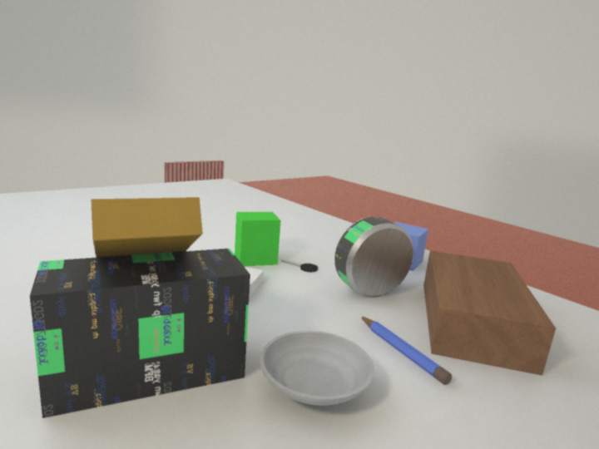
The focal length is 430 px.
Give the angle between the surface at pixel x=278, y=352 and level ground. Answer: roughly 48°
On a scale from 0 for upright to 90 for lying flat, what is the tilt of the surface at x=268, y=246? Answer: roughly 0°
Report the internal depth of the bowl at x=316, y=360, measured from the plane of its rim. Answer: roughly 0.7 inches
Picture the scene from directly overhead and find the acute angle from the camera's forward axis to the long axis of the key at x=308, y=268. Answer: roughly 53°
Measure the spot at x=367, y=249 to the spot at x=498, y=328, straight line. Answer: roughly 5.6 inches
